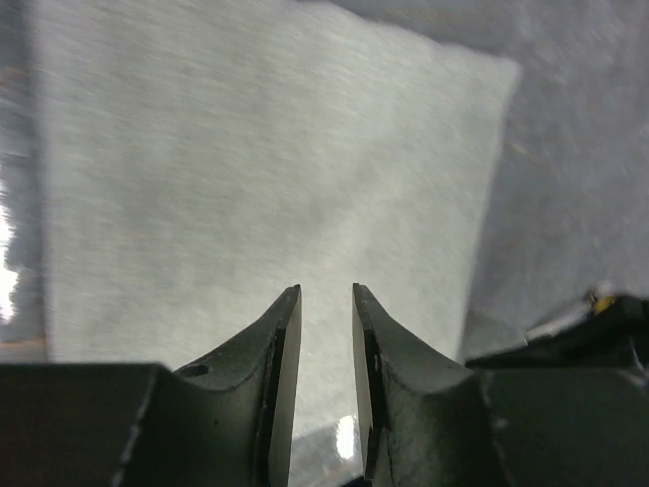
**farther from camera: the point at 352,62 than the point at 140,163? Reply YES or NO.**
YES

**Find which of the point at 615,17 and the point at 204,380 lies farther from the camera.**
the point at 615,17

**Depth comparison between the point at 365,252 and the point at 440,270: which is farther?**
the point at 440,270

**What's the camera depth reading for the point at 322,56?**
19.6 centimeters

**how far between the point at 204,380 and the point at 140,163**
13.2 centimeters

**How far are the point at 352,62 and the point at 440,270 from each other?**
15.8 centimeters

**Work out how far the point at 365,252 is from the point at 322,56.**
11.3 centimeters

